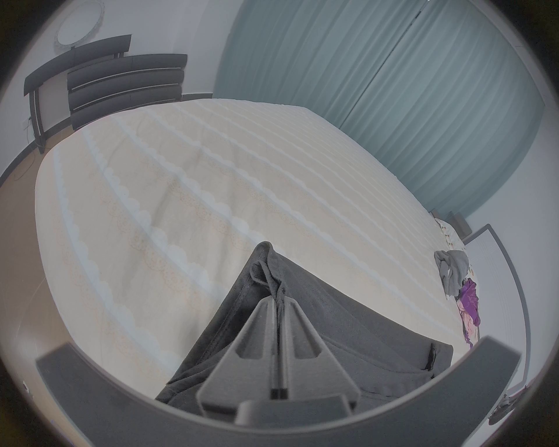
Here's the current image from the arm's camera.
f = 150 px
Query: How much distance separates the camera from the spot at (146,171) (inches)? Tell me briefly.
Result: The depth of the spot at (146,171) is 6.5 inches.
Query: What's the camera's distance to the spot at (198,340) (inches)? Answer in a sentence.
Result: In this image, the depth of the spot at (198,340) is roughly 4.0 inches.
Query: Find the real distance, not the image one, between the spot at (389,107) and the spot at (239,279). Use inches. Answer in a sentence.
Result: Measured in 3D, the distance from the spot at (389,107) to the spot at (239,279) is 64.2 inches.
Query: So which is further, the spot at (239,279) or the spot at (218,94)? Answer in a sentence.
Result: Of the spot at (239,279) and the spot at (218,94), the more remote from the camera is the spot at (218,94).
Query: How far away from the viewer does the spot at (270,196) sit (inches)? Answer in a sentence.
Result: In this image, the depth of the spot at (270,196) is roughly 9.3 inches.
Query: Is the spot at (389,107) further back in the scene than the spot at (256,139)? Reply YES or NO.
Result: YES.
